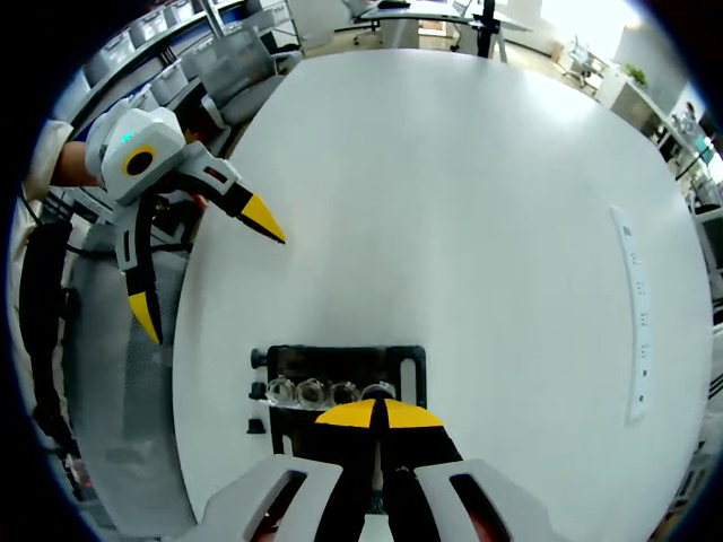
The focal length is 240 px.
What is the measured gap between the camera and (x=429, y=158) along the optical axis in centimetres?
24.1

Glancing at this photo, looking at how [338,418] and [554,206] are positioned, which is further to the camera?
[554,206]

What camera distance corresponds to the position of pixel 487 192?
22.3 cm

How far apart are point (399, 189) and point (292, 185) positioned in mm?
123

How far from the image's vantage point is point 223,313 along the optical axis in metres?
0.217

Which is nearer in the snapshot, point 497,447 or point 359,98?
point 497,447

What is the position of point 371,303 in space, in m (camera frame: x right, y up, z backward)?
(-0.002, -0.014, -0.205)

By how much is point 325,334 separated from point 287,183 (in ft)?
0.593

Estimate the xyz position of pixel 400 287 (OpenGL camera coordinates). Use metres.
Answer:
(0.023, -0.001, -0.206)

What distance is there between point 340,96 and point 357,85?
46 millimetres

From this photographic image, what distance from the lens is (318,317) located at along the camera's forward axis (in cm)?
20.6

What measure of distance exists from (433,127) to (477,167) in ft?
0.283

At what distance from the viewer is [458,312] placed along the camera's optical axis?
0.195m

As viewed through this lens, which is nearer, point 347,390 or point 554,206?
point 347,390

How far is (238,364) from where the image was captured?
202 millimetres

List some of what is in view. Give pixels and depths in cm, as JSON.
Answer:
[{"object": "vials", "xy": [312, 392], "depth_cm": 13.9}]

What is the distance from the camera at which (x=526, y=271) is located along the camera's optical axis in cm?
19.7

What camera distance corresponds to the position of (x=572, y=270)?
0.625 ft
